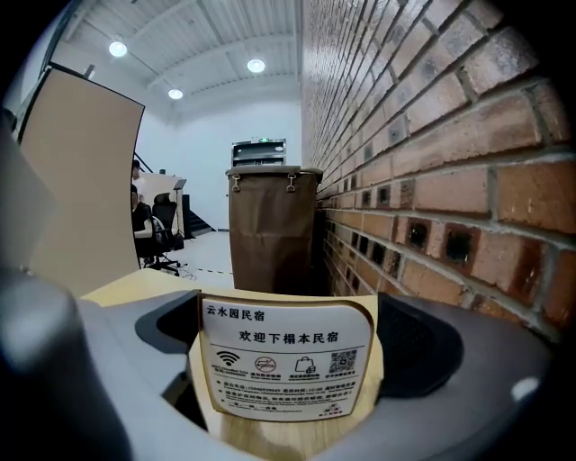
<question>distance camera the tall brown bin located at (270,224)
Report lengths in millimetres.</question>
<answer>514 millimetres, roughly.</answer>
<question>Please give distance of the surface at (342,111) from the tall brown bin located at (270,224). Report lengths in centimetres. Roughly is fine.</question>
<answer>That's roughly 54 centimetres.</answer>
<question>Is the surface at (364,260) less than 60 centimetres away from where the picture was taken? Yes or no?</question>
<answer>yes</answer>
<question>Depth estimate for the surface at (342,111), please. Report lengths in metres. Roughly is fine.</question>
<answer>Roughly 0.42 metres.</answer>
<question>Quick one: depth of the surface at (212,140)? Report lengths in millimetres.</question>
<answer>3863 millimetres or so.</answer>
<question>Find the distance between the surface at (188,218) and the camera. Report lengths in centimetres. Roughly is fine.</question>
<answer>Approximately 315 centimetres.</answer>
